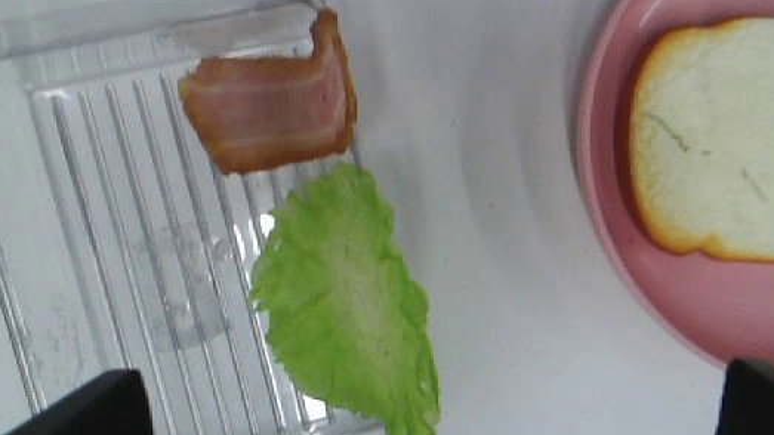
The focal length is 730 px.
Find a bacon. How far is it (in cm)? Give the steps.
Pixel: (262, 113)
Edge pixels: (258, 58), (302, 160)
Size in the image = √((302 - 258)² + (160 - 58)²) = 111 px
Physical size ≈ 4.5 cm
Depth = focal length · physical size / size in the image = 730 · 4.5 / 111 = 29.6 cm
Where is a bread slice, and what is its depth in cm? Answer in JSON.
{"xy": [771, 123], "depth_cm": 29.8}
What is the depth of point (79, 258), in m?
0.305
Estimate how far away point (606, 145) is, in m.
0.305
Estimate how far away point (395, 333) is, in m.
0.258
